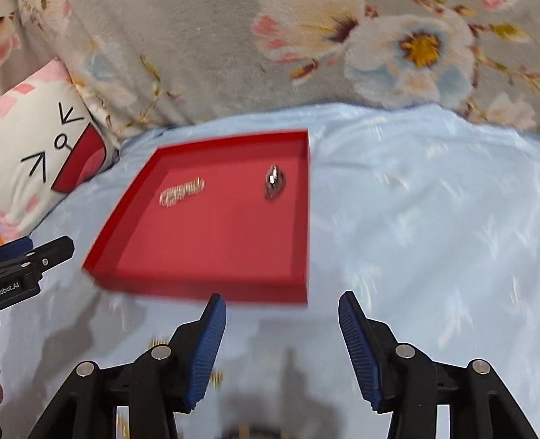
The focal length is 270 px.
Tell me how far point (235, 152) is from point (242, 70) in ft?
0.536

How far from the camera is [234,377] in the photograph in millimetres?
192

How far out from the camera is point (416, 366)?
6.3cm

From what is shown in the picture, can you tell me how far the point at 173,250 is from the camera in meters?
0.305

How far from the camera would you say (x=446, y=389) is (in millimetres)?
57

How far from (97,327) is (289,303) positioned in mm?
217

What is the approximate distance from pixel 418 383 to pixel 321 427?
142mm

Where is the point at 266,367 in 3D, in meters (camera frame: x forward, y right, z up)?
(0.195, -0.004, -0.119)

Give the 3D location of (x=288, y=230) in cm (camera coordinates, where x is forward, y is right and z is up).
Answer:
(29.9, 2.0, -1.2)

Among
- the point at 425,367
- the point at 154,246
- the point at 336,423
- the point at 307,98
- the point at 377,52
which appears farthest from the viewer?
the point at 307,98

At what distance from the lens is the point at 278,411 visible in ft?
0.546

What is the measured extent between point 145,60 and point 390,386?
57.4cm

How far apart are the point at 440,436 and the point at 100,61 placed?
2.489 feet

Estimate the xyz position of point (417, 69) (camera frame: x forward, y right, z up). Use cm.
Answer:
(33.9, 23.3, 24.5)

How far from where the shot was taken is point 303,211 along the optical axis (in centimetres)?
31.5

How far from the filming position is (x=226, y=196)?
0.359 meters

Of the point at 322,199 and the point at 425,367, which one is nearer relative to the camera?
the point at 425,367

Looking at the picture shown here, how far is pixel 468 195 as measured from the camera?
0.275 m

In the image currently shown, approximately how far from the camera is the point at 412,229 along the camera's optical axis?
10.45 inches

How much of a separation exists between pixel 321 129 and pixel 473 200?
0.821 feet

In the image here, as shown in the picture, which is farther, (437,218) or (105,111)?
(105,111)

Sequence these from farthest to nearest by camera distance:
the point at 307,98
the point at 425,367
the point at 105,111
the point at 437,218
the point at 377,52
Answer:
the point at 105,111 → the point at 307,98 → the point at 377,52 → the point at 437,218 → the point at 425,367

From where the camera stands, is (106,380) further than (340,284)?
No
